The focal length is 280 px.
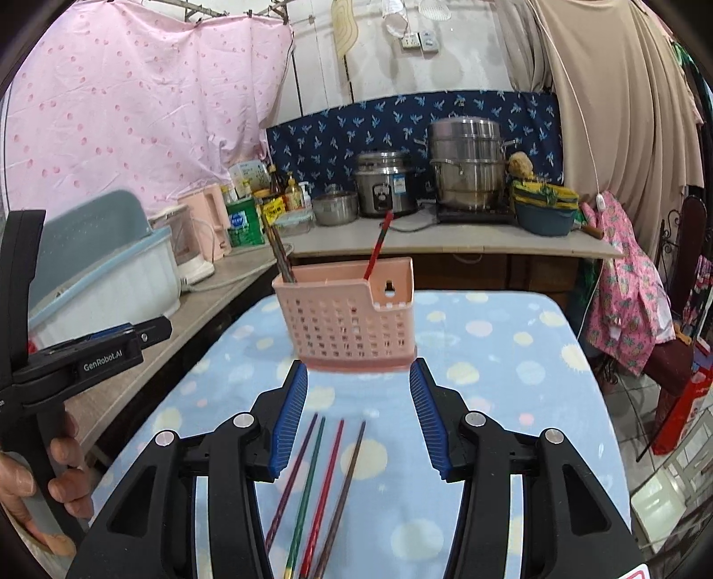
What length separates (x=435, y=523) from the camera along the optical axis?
189 millimetres

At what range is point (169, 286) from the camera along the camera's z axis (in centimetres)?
48.8

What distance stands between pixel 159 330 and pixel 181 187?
0.90 meters

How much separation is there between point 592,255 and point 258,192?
53.72 inches

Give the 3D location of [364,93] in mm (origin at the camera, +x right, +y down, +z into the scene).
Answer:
(29, -1014, 1087)

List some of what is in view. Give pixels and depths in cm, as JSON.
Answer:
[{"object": "blue spotty cloth", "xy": [513, 356], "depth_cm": 36.1}, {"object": "pink basket", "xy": [350, 319], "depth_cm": 35.5}]

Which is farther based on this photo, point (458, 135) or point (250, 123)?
point (250, 123)

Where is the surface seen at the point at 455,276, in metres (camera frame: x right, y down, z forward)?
(0.308, -0.074, 0.844)

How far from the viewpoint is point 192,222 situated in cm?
68.9

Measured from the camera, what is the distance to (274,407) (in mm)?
83

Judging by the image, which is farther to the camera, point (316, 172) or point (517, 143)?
point (316, 172)

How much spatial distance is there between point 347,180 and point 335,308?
1108 mm

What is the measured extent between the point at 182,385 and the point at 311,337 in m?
0.27

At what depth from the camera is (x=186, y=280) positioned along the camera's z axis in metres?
0.62

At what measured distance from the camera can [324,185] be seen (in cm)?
134.1

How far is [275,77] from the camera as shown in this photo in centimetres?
103.5

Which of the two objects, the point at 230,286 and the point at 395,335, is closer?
the point at 395,335

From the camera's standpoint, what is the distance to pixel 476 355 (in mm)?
381
